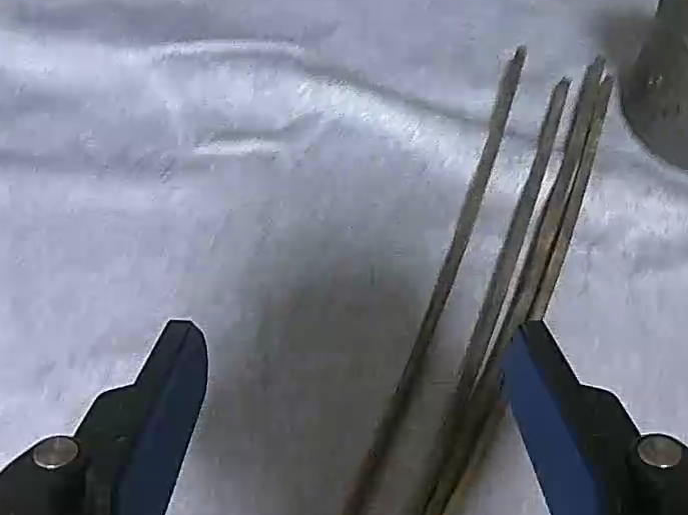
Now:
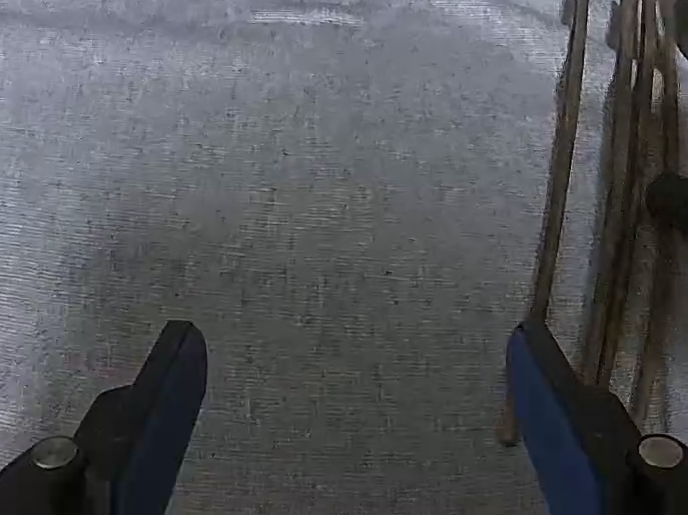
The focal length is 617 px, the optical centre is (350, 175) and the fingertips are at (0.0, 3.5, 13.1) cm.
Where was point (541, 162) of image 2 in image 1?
[433, 275]
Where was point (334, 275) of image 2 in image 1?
[245, 381]
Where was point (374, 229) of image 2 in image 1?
[267, 341]
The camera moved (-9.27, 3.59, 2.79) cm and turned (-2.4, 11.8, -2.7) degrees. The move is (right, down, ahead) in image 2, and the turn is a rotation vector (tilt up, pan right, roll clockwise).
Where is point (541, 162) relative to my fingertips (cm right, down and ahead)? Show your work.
In image 1: (433, 275)
Lens distortion: small
Without the rotation = (433, 275) rotated by (2.4, -11.8, 2.7) degrees = (301, 249)
Parallax in x = 301 - 541 = -240 px
Pixels from centre = 301 - 350 = -49 px
Depth = (focal length × move right - pixels from centre × move ahead) / parallax = (617 × (-9.27) - (-49) × 2.79) / (-240) = (-5719.59 - (-136.71)) / (-240) = -5582.88 / (-240) = 23.3 cm
Right of the camera ≈ 7.4 cm
Down from the camera ≈ -0.5 cm
Offset = (right, down, depth) - fingertips = (7.4, -0.5, 23.3) - (0.0, 3.5, 13.1) = (7.4, -4.0, 10.2) cm
Would the fingertips close on that exact spot? no
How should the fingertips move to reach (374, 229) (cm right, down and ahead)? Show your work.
In image 1: (267, 341)
Lens distortion: small
Without the rotation = (267, 341) rotated by (2.4, -11.8, 2.7) degrees = (126, 314)
Parallax in x = 126 - 374 = -248 px
Pixels from centre = 126 - 350 = -224 px
Depth = (focal length × move right - pixels from centre × move ahead) / parallax = (617 × (-9.27) - (-224) × 2.79) / (-248) = (-5719.59 - (-624.96)) / (-248) = -5094.63 / (-248) = 20.5 cm
Right of the camera = (x - centre x) × depth / focal length = (374 - 350) × 20.5 / 617 = 0.8 cm
Down from the camera = (y - centre y) × depth / focal length = (229 - 175) × 20.5 / 617 = 1.8 cm
Offset = (right, down, depth) - fingertips = (0.8, 1.8, 20.5) - (0.0, 3.5, 13.1) = (0.8, -1.7, 7.4) cm
Would the fingertips close on that exact spot? no
